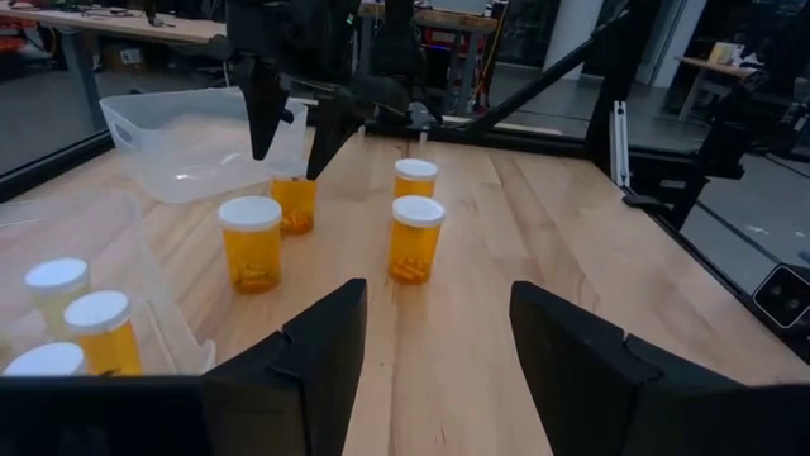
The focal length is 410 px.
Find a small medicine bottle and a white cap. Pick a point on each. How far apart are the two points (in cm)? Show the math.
Small medicine bottle: at (96, 314), depth ≈ 20.4 cm
White cap: at (418, 209), depth ≈ 33.7 cm
Gap across the image ≈ 17.6 cm
Depth gap = 33.7 - 20.4 = 13.3 cm
Straight-line distance = √(gap across the image² + depth gap²) = √(17.6² + 13.3²) = 22.1 cm
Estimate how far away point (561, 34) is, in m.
4.194
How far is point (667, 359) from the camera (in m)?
0.065
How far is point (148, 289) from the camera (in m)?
0.310
